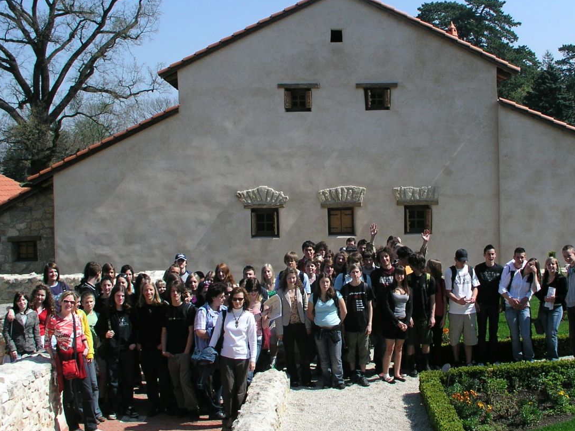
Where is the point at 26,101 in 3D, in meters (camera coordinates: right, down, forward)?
(-12.96, -5.63, 36.26)

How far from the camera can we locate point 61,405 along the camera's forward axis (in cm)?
986

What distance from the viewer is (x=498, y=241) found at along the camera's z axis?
17.9 metres

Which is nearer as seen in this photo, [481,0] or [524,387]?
[524,387]

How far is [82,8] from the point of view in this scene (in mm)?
36459

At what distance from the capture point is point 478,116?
1791 centimetres

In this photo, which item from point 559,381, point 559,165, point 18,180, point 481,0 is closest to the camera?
point 559,381

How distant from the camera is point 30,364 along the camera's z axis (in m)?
9.17

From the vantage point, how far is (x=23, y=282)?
18698 millimetres

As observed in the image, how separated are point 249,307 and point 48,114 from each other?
29.2m

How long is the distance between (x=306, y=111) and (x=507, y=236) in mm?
5852

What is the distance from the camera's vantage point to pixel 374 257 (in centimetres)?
1257

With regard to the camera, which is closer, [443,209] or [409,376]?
[409,376]

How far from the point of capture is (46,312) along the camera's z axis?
11163 mm

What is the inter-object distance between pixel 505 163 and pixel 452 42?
3.24m

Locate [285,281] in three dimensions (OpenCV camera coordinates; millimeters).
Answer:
(-31, 979, 10705)

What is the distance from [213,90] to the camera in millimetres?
18156

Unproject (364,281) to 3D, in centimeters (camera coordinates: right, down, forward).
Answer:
(114, 98, 1072)

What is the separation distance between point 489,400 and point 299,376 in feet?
9.98

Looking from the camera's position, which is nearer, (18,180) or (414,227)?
(414,227)

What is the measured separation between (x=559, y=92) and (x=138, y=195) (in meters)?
29.2

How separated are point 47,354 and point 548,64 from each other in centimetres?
4830

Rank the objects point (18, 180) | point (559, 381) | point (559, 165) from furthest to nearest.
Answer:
point (18, 180)
point (559, 165)
point (559, 381)
